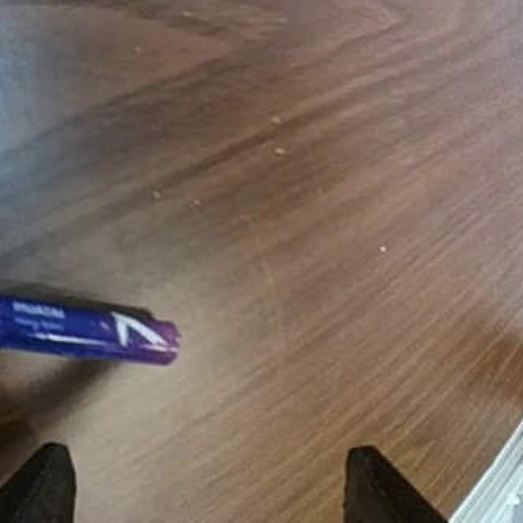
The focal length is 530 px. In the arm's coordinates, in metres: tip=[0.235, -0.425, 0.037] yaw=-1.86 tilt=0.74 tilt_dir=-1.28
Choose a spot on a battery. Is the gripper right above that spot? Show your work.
Battery: pixel (21, 324)
Where the gripper would land: (129, 417)
Error right in the picture ≈ -0.027 m
Error up in the picture ≈ 0.031 m
Picture right, in the arm's axes = (cos(yaw), sin(yaw)) = (cos(-1.86), sin(-1.86)) = (-0.285, -0.958)
Picture up, in the arm's axes = (-sin(yaw), cos(yaw)) = (0.958, -0.285)
Move = error right * picture right + error up * picture up = -0.027 * (-0.285, -0.958) + 0.031 * (0.958, -0.285) = (0.037, 0.017) m
New position = tip + move = (0.235, -0.425) + (0.037, 0.017) = (0.272, -0.408) m
Distance to move = sqrt(0.037^2 + 0.017^2) = 0.041 m
Lined up (within 0.02 m)? 0.041 >= 0.02, so no
